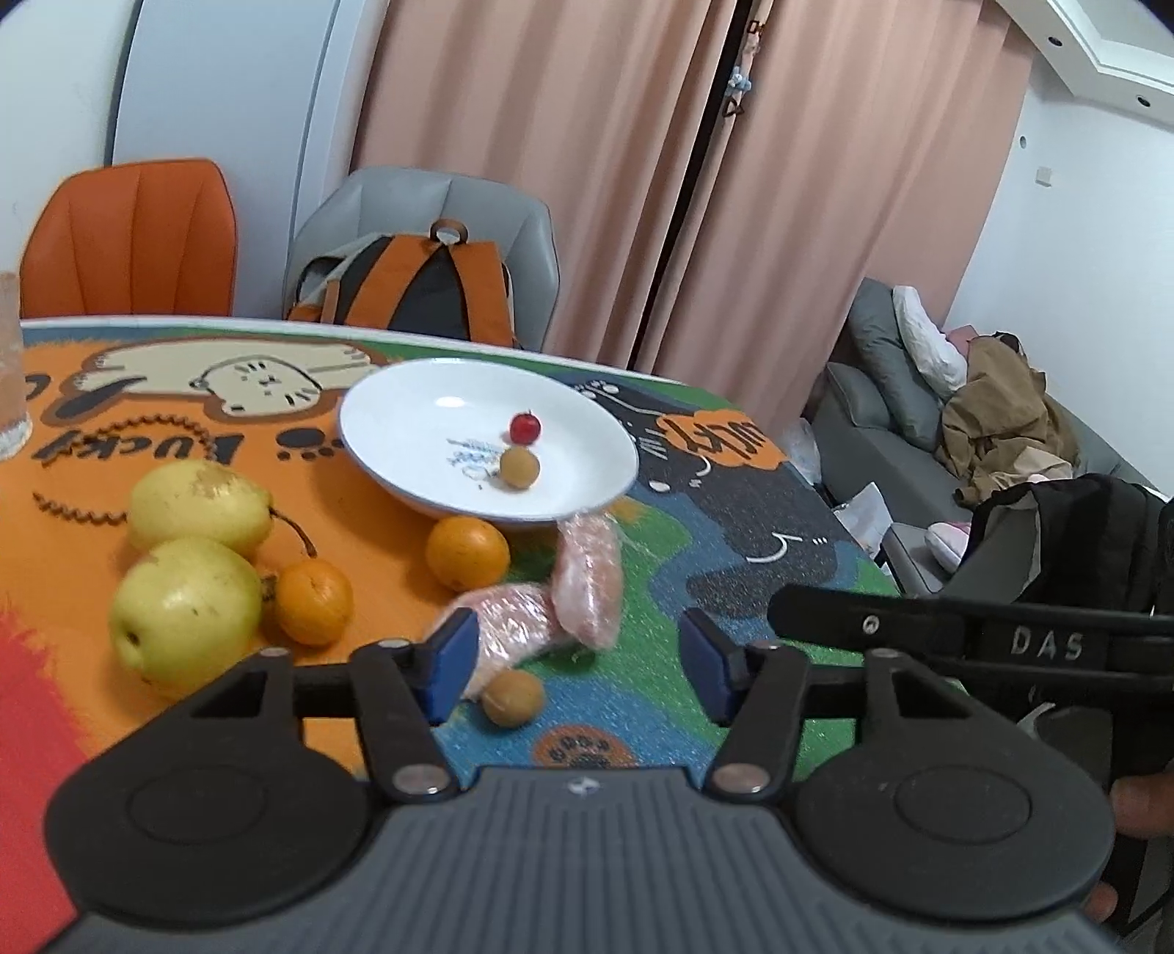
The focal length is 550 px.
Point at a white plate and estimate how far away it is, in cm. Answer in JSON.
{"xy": [425, 428], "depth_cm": 39.4}
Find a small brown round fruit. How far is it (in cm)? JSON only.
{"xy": [511, 700], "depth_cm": 22.2}
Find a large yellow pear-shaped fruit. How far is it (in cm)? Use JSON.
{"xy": [185, 498], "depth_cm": 20.5}
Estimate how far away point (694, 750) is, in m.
0.242
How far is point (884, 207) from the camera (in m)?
1.670
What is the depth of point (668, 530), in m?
0.391
